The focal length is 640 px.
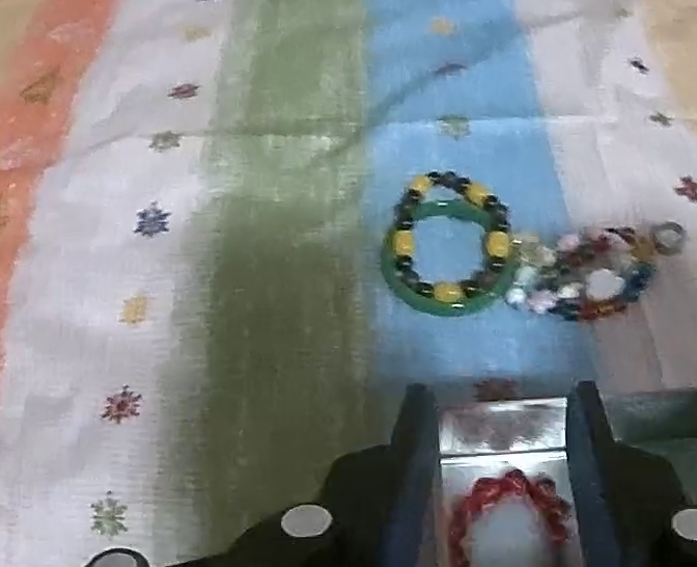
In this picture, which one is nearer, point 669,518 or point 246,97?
point 669,518

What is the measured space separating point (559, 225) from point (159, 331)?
23.3 centimetres

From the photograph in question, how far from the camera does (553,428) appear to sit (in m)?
0.256

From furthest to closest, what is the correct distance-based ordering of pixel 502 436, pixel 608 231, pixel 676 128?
pixel 676 128 > pixel 608 231 > pixel 502 436

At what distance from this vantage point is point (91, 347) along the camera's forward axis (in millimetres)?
332

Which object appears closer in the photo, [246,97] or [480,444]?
[480,444]

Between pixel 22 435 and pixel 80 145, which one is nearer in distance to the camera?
pixel 22 435

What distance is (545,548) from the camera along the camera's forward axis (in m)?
0.261

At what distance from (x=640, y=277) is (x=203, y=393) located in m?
0.242

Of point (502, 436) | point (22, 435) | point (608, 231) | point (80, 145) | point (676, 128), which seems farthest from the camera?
point (80, 145)

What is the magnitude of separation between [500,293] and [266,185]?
15.5cm

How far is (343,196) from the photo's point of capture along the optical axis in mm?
376

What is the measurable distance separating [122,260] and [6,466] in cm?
13.7

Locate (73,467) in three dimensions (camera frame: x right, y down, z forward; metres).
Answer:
(-0.143, 0.092, 0.294)

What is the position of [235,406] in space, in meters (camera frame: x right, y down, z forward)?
(-0.057, 0.060, 0.308)

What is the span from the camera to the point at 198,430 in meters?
0.303

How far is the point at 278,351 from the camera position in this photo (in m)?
0.325

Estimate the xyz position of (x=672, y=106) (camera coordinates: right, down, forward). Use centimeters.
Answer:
(22.2, -12.4, 39.0)

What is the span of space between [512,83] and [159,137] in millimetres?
243

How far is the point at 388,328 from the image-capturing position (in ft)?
1.081

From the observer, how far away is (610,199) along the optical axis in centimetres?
35.7

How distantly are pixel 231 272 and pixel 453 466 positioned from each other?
159 millimetres

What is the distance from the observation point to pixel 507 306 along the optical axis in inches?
13.01
